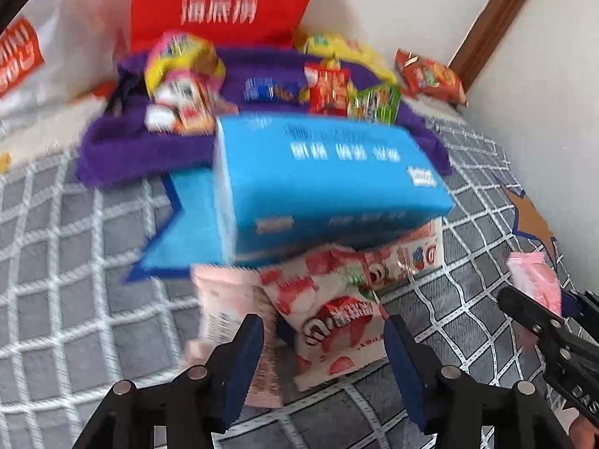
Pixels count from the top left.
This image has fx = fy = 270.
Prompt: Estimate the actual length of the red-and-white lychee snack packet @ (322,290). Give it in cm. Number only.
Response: 7.3

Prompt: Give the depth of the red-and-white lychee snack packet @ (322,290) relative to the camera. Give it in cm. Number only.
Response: 14.5

